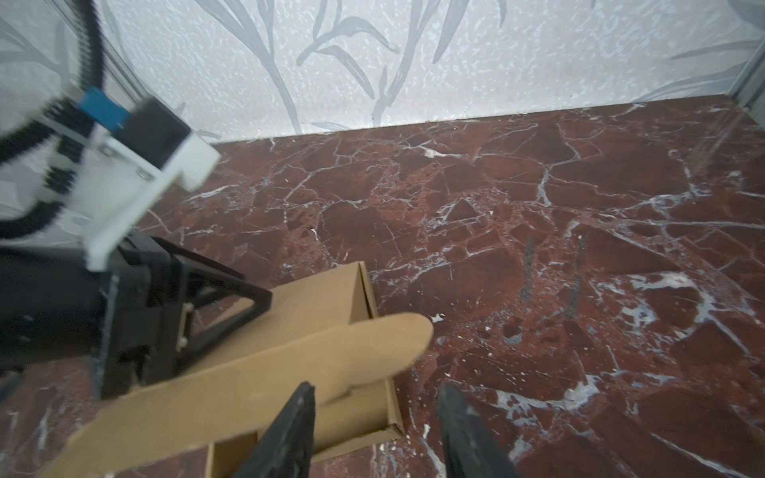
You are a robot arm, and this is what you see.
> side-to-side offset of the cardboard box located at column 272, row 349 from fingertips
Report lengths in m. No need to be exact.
0.06 meters to the left.
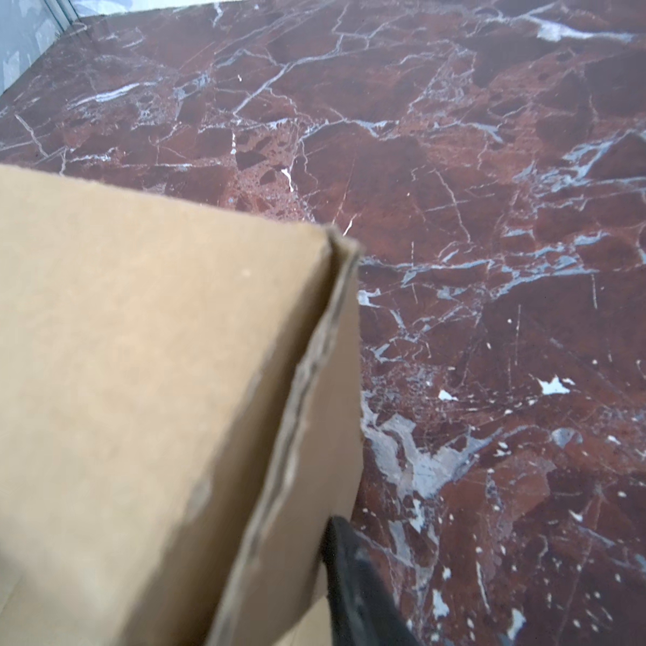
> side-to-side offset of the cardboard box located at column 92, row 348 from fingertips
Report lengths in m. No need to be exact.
0.03 meters to the left.
